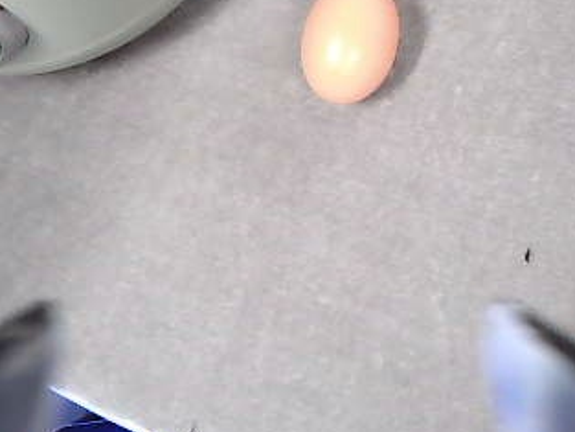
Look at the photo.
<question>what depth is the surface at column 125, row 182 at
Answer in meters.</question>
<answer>I'd say 0.403 m.</answer>
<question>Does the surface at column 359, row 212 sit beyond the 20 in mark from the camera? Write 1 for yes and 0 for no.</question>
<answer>0</answer>
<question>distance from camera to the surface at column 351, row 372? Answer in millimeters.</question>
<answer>Estimated at 356 mm.</answer>
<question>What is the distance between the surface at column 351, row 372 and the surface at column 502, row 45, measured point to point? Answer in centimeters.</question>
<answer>~16.2 cm</answer>
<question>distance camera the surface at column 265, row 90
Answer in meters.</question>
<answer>It's 0.398 m away.</answer>
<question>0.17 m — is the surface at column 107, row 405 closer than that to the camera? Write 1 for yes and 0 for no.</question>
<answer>0</answer>
